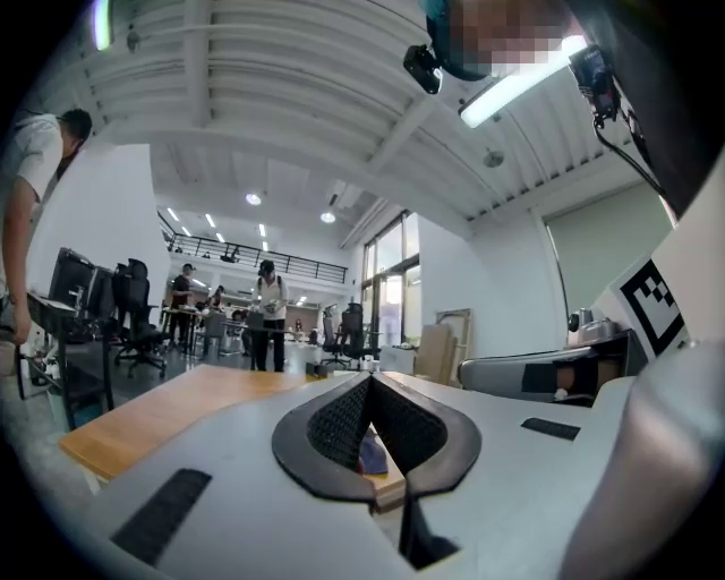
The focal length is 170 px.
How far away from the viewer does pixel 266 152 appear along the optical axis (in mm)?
1304

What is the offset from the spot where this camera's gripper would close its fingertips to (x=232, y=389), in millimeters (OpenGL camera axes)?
(-618, -404, -483)

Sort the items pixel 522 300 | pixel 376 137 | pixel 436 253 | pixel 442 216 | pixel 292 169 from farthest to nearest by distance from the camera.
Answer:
pixel 292 169 → pixel 436 253 → pixel 442 216 → pixel 522 300 → pixel 376 137

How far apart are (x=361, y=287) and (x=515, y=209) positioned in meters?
5.28

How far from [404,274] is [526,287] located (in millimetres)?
3069

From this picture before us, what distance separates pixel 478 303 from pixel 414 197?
1.81m

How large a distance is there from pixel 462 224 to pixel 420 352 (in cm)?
234.6

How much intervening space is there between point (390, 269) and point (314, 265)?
3376 millimetres

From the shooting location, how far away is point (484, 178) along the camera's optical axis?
1718 mm

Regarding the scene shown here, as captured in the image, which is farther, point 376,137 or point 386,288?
point 386,288

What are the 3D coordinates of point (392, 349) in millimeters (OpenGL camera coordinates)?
(483, -1175, -3172)

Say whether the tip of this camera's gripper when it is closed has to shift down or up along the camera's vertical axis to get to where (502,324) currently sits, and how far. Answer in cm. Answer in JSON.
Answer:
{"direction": "down", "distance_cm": 43.9}

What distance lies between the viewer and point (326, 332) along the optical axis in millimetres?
3436

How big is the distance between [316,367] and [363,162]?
2051 millimetres

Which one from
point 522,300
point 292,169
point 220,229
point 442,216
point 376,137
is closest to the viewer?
point 376,137

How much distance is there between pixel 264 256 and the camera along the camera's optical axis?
5.98 m

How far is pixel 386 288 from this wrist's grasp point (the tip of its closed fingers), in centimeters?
517.7

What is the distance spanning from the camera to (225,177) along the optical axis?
4222mm

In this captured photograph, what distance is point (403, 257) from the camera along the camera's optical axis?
4.69 meters

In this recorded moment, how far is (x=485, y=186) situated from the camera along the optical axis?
5.929ft

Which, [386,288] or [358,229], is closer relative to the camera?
[386,288]

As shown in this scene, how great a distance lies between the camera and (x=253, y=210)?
5382 mm

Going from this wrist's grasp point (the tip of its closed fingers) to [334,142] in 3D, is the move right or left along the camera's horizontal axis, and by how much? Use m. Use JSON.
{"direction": "left", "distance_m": 0.354}

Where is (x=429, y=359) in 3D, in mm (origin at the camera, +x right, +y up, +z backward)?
(1070, -1223, -2721)

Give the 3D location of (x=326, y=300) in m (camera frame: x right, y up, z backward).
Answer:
(-1.795, -0.546, -7.457)

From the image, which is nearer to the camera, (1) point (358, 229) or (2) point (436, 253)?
(2) point (436, 253)

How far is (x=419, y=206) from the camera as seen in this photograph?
6.953 feet
